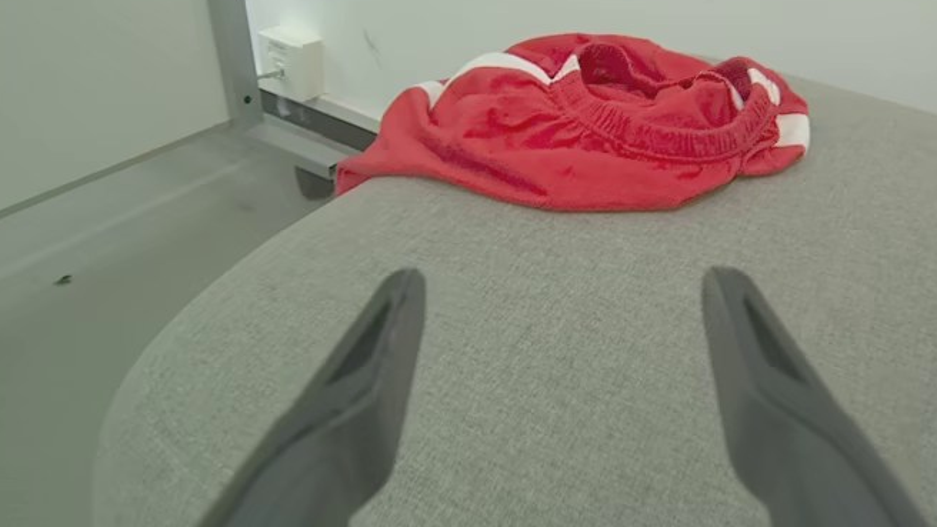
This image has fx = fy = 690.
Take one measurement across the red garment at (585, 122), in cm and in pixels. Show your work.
True span ≈ 25.5 cm
Opposite edges: (382, 122), (807, 122)
Apparent span = 807 - 382 = 425 px
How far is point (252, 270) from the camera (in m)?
0.33
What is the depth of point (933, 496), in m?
0.22
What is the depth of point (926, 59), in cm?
63.5
